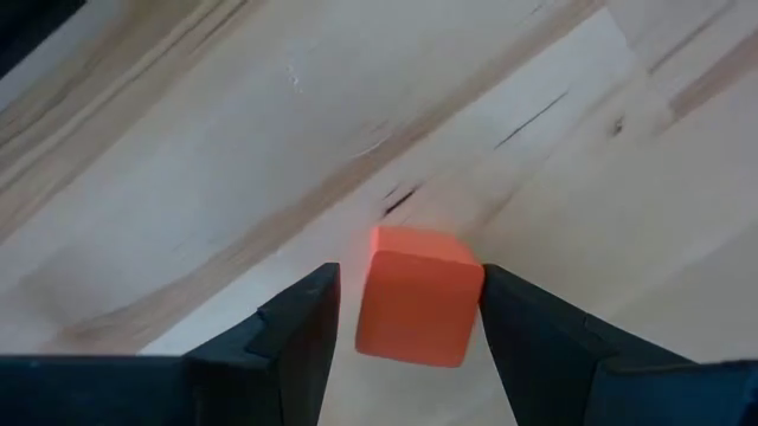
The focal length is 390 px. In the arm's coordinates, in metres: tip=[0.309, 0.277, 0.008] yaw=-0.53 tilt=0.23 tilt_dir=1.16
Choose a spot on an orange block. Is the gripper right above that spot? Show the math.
Orange block: pixel (424, 279)
Spot straight below the gripper: (417, 283)
Gap right in the image ~ 0.001 m
Gap up in the image ~ 0.004 m
Image right, in the arm's axes = (cos(yaw), sin(yaw)) = (cos(-0.53), sin(-0.53)) = (0.863, -0.506)
Image up, in the arm's axes = (-sin(yaw), cos(yaw)) = (0.506, 0.863)
Move = gap right * image right + gap up * image up = 0.001 * (0.863, -0.506) + 0.004 * (0.506, 0.863) = (0.003, 0.003) m
Goal = tip + move = (0.309, 0.277) + (0.003, 0.003) = (0.312, 0.280) m
Length of the move = sqrt(0.003**2 + 0.003**2) = 0.004 m
Lined up (within 0.02 m)? 0.004 < 0.02, so yes
